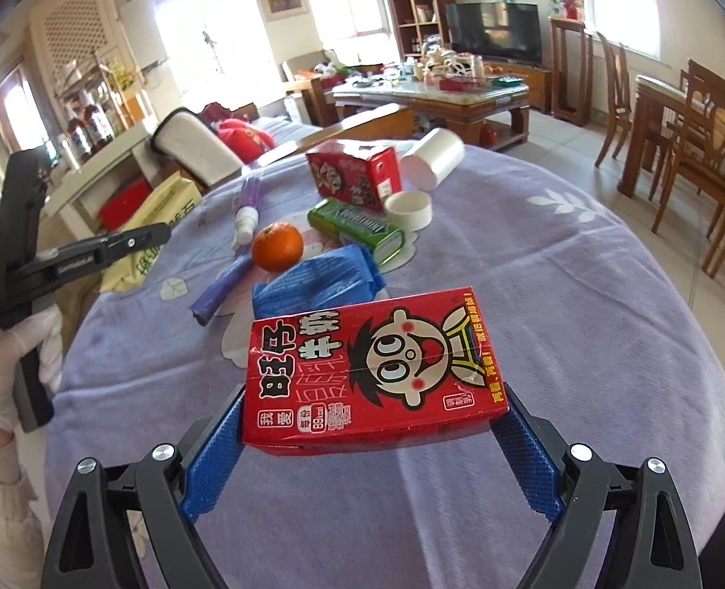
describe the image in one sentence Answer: A gripper with blue-padded fingers holds a red drink carton with a cartoon face over a purple cloth-covered table scattered with small items, in a bright, furnished room.
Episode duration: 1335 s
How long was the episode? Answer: The episode lasted 1335 seconds.
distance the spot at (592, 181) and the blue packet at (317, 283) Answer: approximately 2009 mm
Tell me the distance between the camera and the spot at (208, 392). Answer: approximately 165 mm
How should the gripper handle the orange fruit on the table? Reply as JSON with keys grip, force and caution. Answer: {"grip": "close the jaws around the middle of the fruit", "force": "light", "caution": "it can roll or bruise, so close slowly"}
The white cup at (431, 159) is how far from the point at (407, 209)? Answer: approximately 56 mm
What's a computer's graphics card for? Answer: It renders images and video for the display and can speed up highly parallel computations.
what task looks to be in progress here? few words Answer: Picking up or placing a carton
